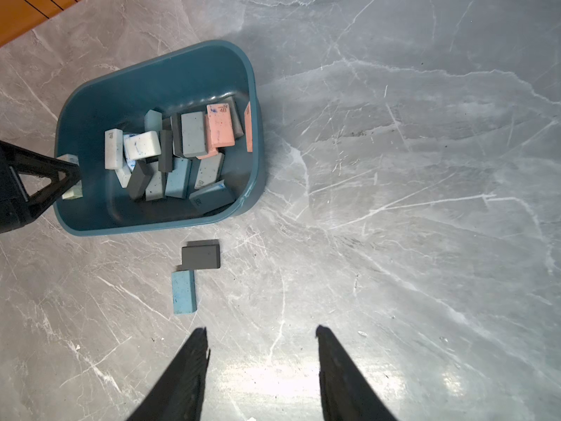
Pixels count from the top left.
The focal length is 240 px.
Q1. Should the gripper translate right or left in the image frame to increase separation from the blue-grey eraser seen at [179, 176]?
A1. right

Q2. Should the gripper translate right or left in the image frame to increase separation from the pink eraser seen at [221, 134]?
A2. right

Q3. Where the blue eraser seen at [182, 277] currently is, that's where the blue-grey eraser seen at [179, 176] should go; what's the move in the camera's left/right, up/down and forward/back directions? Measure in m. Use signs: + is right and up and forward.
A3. (0.007, -0.109, -0.012)

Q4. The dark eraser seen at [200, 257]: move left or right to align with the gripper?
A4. right

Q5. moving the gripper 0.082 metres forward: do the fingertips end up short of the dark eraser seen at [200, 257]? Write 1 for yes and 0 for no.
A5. 1

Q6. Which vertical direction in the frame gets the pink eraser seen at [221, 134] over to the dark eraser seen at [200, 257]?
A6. down

